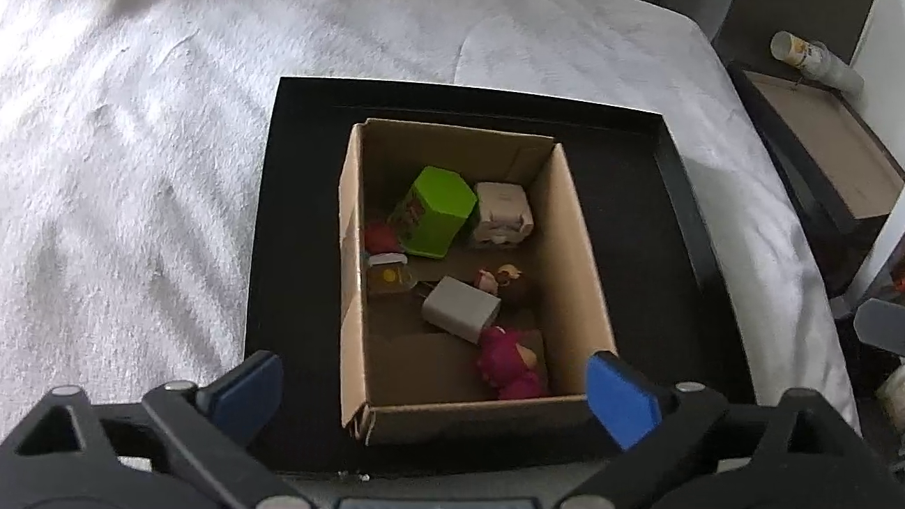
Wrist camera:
**Question:** If x were measured rightward from the left edge, which of the black tray at pixel 687,256 and the image centre would have the higher x, the object or the centre?
1) the object
2) the centre
**Answer:** 1)

**Question:** After a horizontal flip of the image, would the tipped cup at pixel 806,51 sit on the left side of the grey-white block at pixel 461,309?
1) no
2) yes
**Answer:** 2)

**Question:** If the white cube toy at pixel 503,215 were pushed straight away from the tipped cup at pixel 806,51, which way would it move from the camera's view, right or left?
1) right
2) left
**Answer:** 2)

